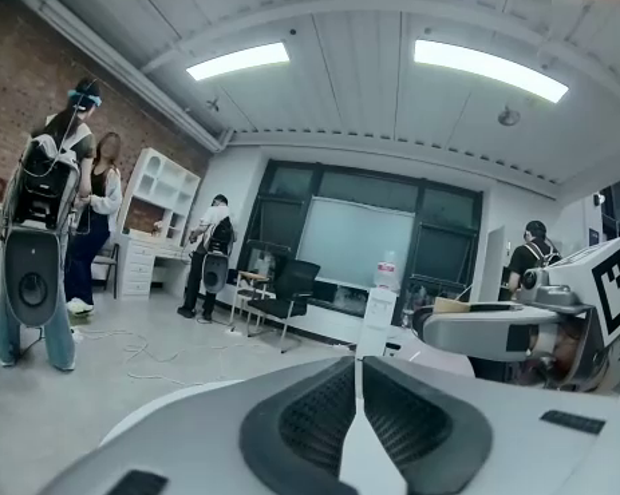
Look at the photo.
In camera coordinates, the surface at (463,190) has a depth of 2.4 meters.
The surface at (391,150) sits 2.5 meters from the camera.
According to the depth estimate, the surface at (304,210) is 3.1 meters from the camera.
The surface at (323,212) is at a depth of 3.1 meters.
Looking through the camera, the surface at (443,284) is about 2.3 meters away.
